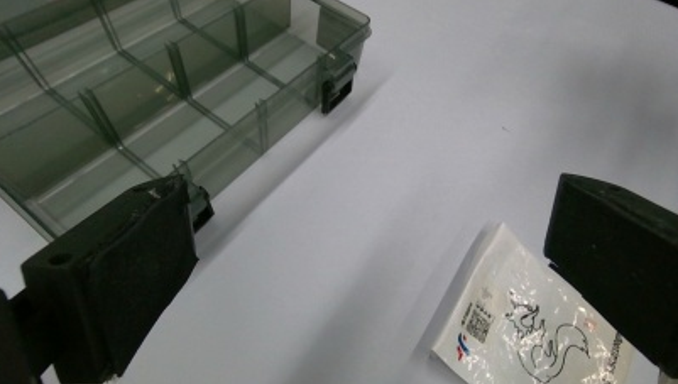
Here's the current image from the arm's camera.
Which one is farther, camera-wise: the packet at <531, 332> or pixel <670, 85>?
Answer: pixel <670, 85>
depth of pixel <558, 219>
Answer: 8.4 centimeters
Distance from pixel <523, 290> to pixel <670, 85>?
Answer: 25.8 centimeters
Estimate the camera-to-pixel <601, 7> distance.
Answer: 34.9 centimeters
